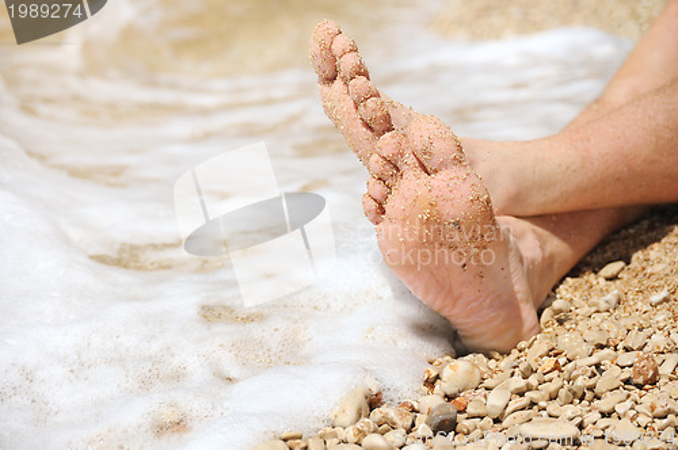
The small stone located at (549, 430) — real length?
About 1.8 inches.
